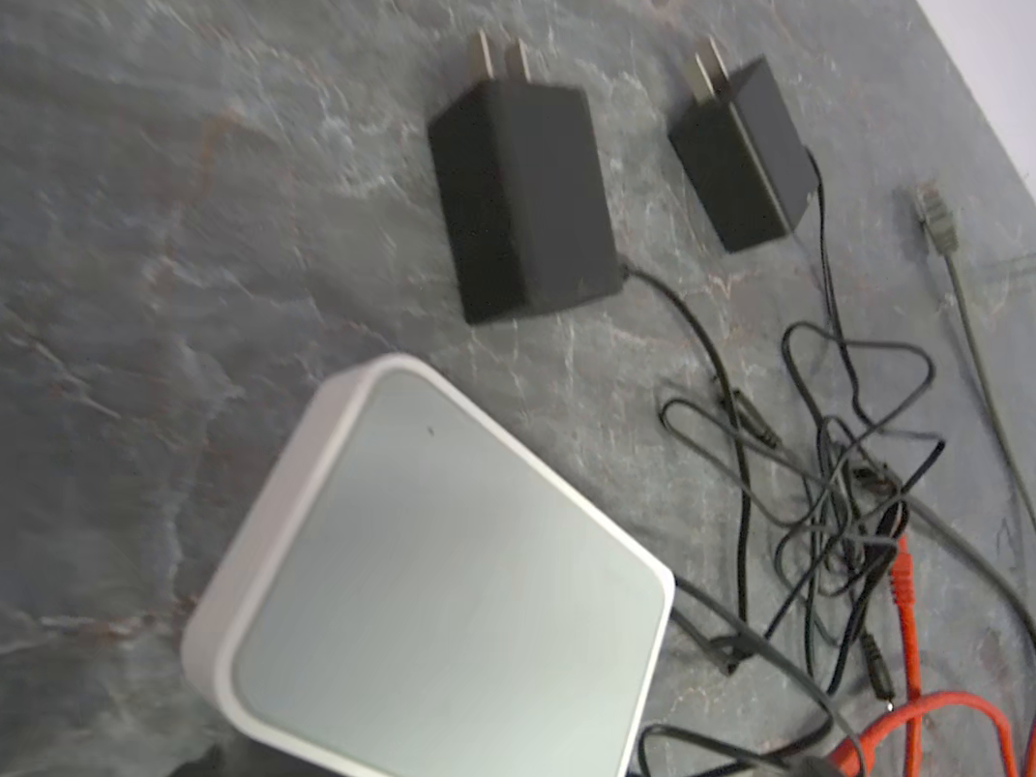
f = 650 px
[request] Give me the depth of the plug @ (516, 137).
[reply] Approximately 14.8 cm.
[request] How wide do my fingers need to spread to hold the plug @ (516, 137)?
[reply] Around 4.0 cm across.
